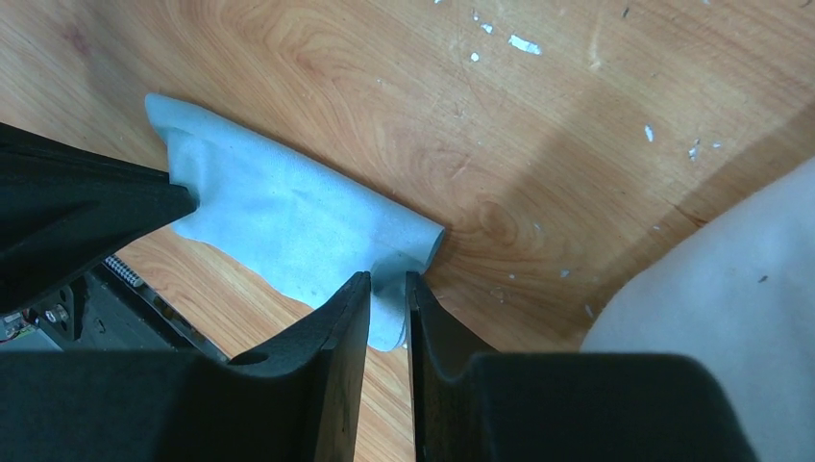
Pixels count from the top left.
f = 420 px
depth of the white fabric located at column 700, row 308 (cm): 9
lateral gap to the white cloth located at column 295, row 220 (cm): left by 4
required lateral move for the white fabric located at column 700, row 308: right
